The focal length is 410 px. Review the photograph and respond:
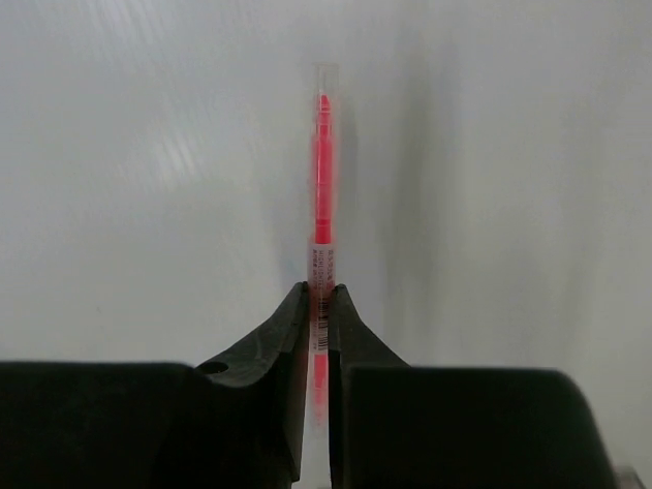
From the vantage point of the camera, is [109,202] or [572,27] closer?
[572,27]

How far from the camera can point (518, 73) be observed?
164 mm

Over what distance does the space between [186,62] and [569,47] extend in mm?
157

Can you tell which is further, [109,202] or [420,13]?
[109,202]

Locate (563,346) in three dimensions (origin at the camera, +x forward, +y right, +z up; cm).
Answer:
(23.9, 14.3, -6.2)

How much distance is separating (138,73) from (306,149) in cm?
7.8

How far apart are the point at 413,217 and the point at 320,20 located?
9.8 cm

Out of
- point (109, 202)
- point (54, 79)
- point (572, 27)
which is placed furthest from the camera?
point (109, 202)

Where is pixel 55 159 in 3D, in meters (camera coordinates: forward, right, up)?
(0.196, -0.130, 0.041)

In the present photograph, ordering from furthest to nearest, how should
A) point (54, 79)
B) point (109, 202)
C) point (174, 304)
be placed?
1. point (174, 304)
2. point (109, 202)
3. point (54, 79)

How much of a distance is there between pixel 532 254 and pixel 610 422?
160 mm

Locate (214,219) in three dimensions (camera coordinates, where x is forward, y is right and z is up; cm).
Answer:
(20.8, -5.7, 1.3)

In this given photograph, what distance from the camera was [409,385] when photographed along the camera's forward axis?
0.033m

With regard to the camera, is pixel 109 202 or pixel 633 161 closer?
pixel 633 161

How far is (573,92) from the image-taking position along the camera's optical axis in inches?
6.55

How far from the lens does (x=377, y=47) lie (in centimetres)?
16.2

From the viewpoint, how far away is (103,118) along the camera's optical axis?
18.4cm

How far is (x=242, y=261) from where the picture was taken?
0.220 meters

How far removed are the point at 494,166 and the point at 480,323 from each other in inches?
3.75

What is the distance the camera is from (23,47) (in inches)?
6.73

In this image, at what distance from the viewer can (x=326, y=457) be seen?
0.065 m

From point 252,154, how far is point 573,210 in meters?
0.158

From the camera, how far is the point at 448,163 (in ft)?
0.609
